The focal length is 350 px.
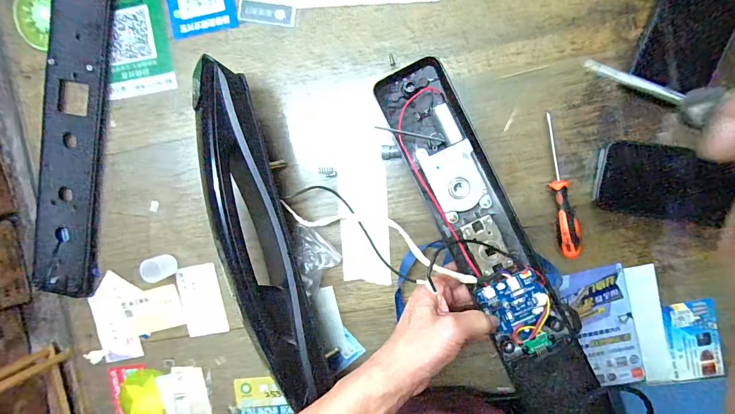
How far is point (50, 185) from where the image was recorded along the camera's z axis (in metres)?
0.454

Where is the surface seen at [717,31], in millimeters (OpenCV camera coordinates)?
(355, -178, 358)

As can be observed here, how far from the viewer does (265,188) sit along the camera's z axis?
36.7 cm

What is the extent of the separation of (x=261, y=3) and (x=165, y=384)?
1.623 ft

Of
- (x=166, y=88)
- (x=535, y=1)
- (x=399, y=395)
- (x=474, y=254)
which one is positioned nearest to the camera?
(x=399, y=395)

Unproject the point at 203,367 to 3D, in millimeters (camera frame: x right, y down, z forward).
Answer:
(-212, 207, 455)

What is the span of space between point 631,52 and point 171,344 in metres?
0.641

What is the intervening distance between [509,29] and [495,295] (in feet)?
0.944

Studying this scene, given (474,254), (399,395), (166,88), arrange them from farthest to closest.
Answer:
(166,88), (474,254), (399,395)

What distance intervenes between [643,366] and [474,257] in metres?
0.252

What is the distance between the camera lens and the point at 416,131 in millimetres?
363

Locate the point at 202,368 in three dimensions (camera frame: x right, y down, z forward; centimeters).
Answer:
(-21.3, 20.9, 45.5)

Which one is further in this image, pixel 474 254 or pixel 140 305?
pixel 140 305

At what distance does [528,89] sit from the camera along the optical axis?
392 mm

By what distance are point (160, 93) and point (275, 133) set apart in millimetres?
155

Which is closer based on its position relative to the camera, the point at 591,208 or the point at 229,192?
the point at 229,192

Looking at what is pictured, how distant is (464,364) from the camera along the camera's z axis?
409mm

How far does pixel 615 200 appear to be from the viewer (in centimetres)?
38.5

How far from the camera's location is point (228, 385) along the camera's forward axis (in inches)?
17.98

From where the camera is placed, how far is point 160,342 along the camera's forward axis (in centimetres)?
45.8

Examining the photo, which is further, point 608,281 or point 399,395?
point 608,281

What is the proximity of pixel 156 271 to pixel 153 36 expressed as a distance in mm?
291

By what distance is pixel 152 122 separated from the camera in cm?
43.7
